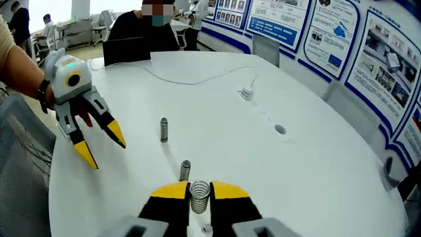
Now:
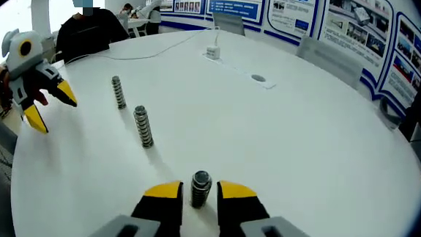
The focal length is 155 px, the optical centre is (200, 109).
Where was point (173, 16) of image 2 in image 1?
[213, 24]
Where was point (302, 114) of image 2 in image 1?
[305, 172]
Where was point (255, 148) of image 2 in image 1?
[258, 197]
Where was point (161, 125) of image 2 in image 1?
[196, 165]
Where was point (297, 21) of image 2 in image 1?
[331, 56]
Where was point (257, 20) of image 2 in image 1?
[293, 47]
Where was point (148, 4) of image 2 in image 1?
[193, 9]
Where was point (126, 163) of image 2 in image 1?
hidden
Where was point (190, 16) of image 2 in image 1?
[230, 28]
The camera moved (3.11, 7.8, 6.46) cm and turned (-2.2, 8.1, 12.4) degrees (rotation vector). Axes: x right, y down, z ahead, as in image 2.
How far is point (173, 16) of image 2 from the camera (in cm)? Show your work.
In image 1: (213, 24)
Lens distortion: too large to triangulate
Depth ~ 324.2 cm
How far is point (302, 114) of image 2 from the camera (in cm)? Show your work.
In image 1: (305, 172)
Lens distortion: too large to triangulate
Depth ~ 26.9 cm
